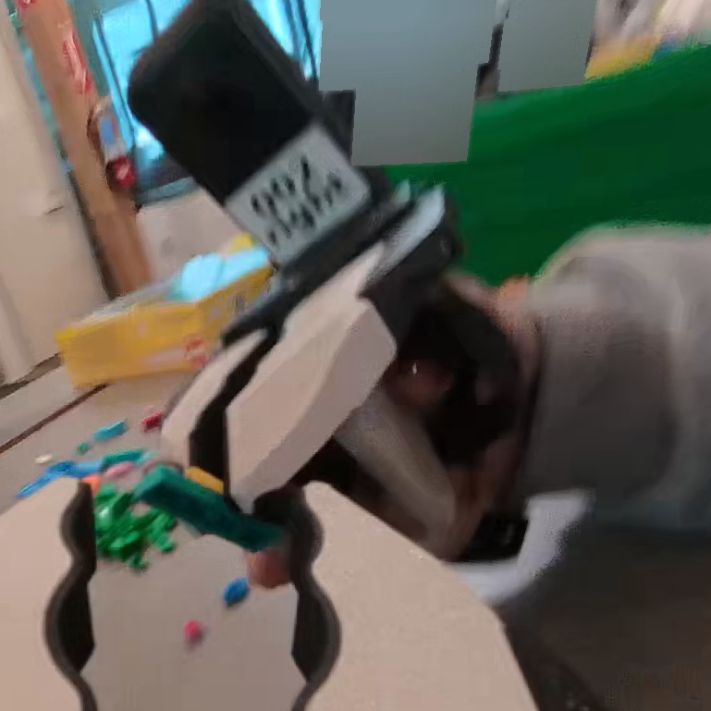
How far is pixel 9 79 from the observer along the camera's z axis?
5083 mm

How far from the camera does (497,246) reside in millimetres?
668

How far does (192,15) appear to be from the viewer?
0.768ft

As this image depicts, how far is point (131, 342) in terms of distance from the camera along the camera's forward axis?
0.711 meters

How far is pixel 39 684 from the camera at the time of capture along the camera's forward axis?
7.1 cm

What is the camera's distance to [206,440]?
159 mm
